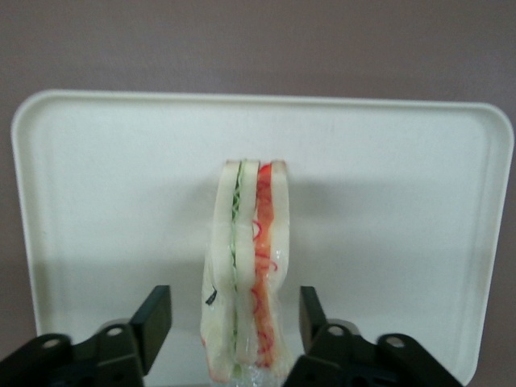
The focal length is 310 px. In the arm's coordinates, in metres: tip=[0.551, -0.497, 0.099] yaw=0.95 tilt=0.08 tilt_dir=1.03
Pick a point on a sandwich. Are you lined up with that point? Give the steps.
Sandwich: at (250, 267)
Spot straight below the gripper: (236, 277)
Error right in the image ≈ 0.009 m
Error up in the image ≈ 0.006 m
Image right, in the arm's axes = (cos(yaw), sin(yaw)) = (cos(0.95), sin(0.95)) = (0.582, 0.813)
Image up, in the arm's axes = (-sin(yaw), cos(yaw)) = (-0.813, 0.582)
Move = error right × image right + error up × image up = 0.009 × (0.582, 0.813) + 0.006 × (-0.813, 0.582) = (0.000, 0.011) m
Goal = tip + move = (0.551, -0.497) + (0.000, 0.011) = (0.551, -0.486) m
Length of the move = √(0.000² + 0.011²) = 0.011 m
Lined up (within 0.02 m)? 0.011 < 0.02, so yes
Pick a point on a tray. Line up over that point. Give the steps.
Tray: at (106, 177)
Spot straight below the gripper: (236, 277)
Error right in the image ≈ -0.095 m
Error up in the image ≈ 0.056 m
Image right, in the arm's axes = (cos(yaw), sin(yaw)) = (cos(0.95), sin(0.95)) = (0.582, 0.813)
Image up, in the arm's axes = (-sin(yaw), cos(yaw)) = (-0.813, 0.582)
Move = error right × image right + error up × image up = -0.095 × (0.582, 0.813) + 0.056 × (-0.813, 0.582) = (-0.101, -0.045) m
Goal = tip + move = (0.551, -0.497) + (-0.101, -0.045) = (0.450, -0.542) m
Length of the move = √((-0.101)² + (-0.045)²) = 0.111 m
Lined up before the move (within 0.02 m)? 0.111 ≥ 0.02, so no
